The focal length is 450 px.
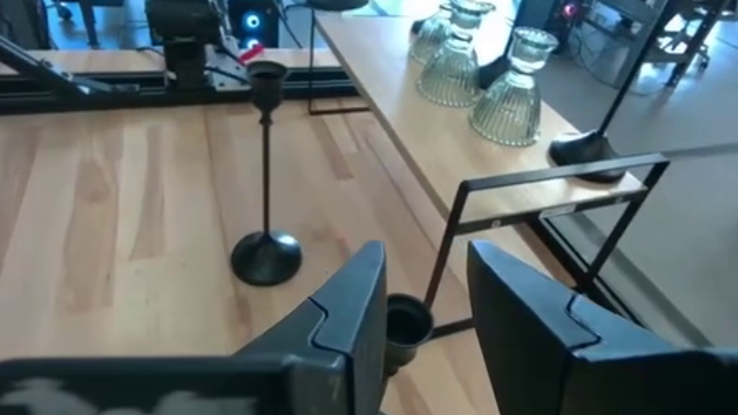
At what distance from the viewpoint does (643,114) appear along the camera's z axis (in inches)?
110.79

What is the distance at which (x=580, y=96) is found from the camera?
2853 mm

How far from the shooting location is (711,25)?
2987mm

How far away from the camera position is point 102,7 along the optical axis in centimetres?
261.5

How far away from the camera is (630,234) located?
190.4 cm

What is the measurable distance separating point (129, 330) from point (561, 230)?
1.482 feet

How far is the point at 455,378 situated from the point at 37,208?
0.444 m

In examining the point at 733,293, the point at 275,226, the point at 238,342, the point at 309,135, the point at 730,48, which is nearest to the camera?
the point at 238,342

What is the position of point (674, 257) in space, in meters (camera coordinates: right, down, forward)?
(1.293, 0.213, 1.822)

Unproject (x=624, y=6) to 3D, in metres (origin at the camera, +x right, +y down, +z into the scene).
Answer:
(1.759, -1.384, 2.902)

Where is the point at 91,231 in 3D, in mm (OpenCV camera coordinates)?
(-274, 23, 456)

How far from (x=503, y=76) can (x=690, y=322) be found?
1663 mm

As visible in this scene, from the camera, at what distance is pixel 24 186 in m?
0.490

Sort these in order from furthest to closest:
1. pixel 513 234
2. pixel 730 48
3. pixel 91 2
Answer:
pixel 730 48, pixel 91 2, pixel 513 234

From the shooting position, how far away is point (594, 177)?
1.210 ft

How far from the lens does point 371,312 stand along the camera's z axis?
0.073 meters

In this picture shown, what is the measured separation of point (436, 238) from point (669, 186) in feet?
7.471

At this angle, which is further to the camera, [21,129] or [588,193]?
[21,129]

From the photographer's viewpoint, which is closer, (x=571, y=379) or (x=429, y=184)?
(x=571, y=379)

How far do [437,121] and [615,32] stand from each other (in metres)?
3.419

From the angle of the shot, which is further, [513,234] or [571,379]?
[513,234]

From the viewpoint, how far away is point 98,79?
0.630 m

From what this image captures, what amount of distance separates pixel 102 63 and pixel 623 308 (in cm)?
76.9
